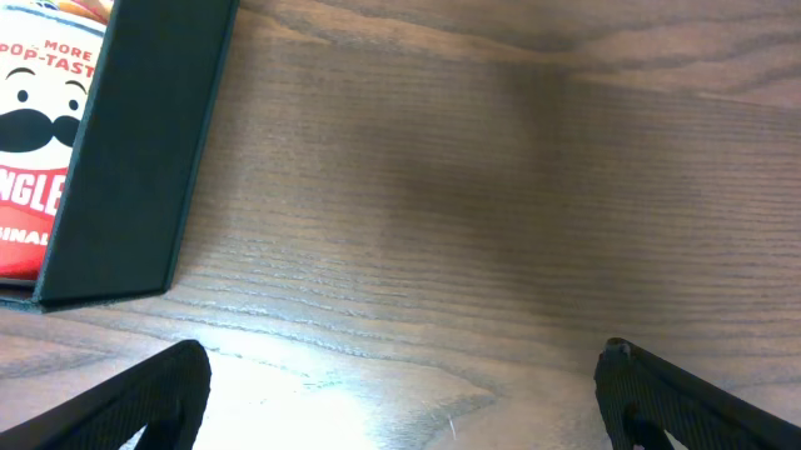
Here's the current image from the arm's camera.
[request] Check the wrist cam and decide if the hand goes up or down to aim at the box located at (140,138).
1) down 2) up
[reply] 2
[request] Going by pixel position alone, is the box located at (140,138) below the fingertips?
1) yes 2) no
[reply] 2
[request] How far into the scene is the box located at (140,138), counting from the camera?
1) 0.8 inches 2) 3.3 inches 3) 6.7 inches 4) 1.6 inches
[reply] 3
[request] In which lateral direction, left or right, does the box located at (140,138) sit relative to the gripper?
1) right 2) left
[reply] 2
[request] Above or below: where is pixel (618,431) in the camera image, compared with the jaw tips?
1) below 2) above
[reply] 1
